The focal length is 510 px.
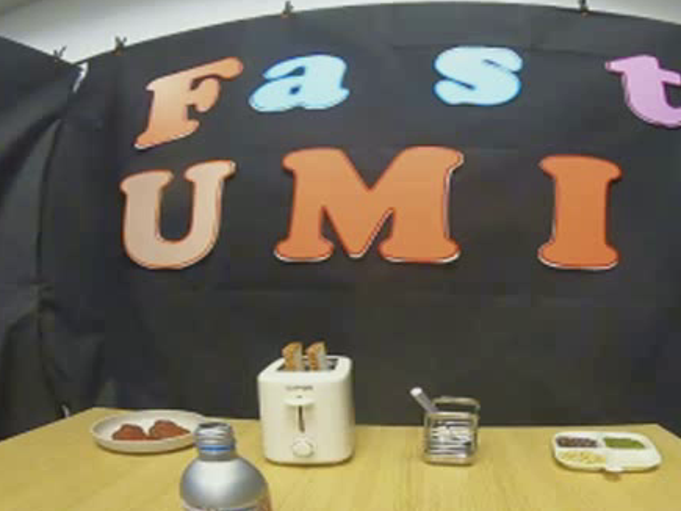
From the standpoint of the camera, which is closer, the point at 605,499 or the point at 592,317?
the point at 605,499

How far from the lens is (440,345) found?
100.0cm

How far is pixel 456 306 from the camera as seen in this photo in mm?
1002

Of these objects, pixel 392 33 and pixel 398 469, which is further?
pixel 392 33

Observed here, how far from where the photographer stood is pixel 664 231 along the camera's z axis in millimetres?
906

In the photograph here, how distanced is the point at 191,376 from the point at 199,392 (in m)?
0.047

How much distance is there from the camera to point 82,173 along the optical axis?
1.307m

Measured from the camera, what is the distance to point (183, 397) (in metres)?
1.151

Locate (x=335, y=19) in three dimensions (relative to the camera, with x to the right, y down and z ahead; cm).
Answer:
(-4.0, -71.1, 117.2)

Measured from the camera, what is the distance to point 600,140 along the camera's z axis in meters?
0.967

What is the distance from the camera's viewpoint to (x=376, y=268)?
105.6cm

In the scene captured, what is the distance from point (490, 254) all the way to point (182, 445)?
732mm

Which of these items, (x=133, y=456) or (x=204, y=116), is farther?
(x=204, y=116)

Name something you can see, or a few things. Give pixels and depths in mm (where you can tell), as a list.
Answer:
- divided snack tray (608, 452): 663 mm
- toaster (306, 408): 741 mm
- small glass holder (451, 427)
- silver bottle (223, 496): 343 mm

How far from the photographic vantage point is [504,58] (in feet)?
3.434

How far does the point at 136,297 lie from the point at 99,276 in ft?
0.535

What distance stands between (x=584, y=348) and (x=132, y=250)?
1111 mm

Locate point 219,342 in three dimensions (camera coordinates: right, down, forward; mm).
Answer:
(-284, 220, 1137)
